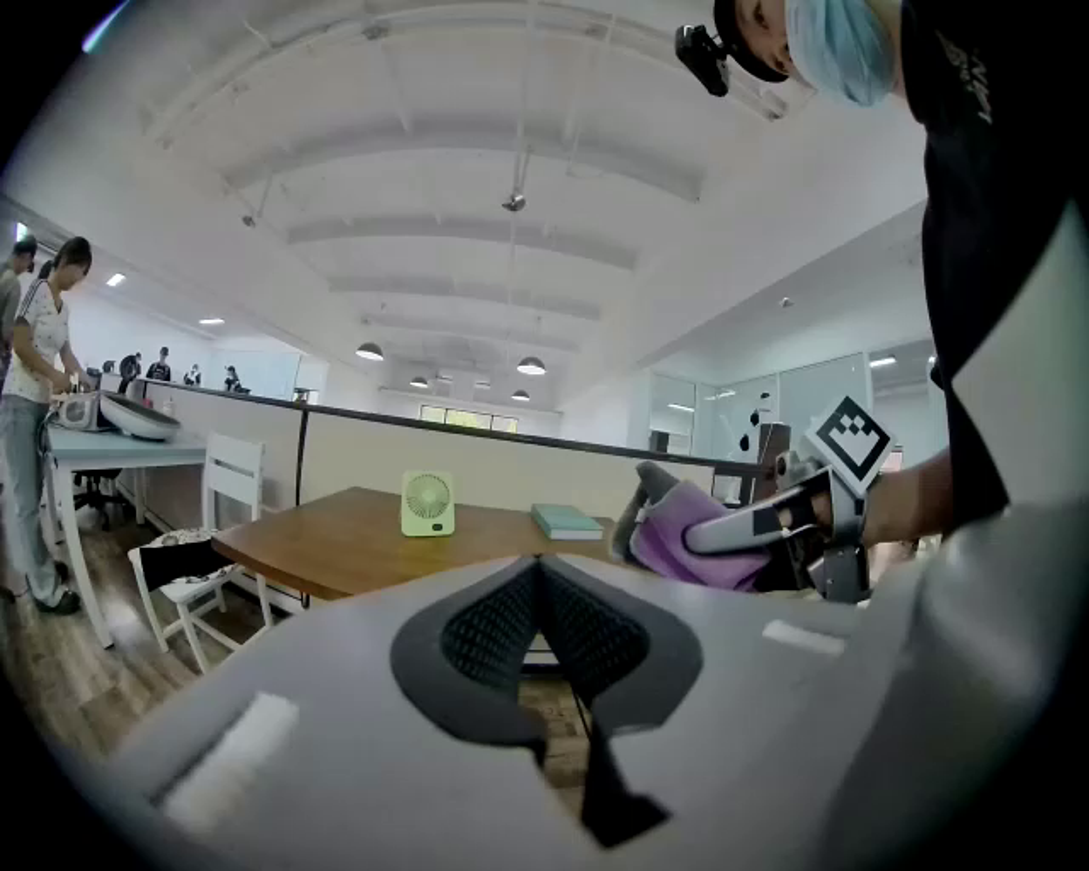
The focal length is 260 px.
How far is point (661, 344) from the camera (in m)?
2.741
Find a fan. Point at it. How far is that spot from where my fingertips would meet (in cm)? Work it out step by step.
Where the fingertips would meet: at (558, 551), depth ≈ 11.0 cm
Fan: at (427, 506), depth ≈ 59.8 cm
Ahead = object depth - fingertip depth = 59.8 - 11.0 = 48.8 cm
Right of the fingertips ≈ -28.9 cm
Down from the fingertips ≈ 12.9 cm
Total distance = sqrt(ahead^2 + right^2 + down^2) = sqrt(48.8^2 + (-28.9)^2 + 12.9^2) = 58.2 cm
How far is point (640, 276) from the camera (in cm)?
318.7
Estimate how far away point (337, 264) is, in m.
3.168
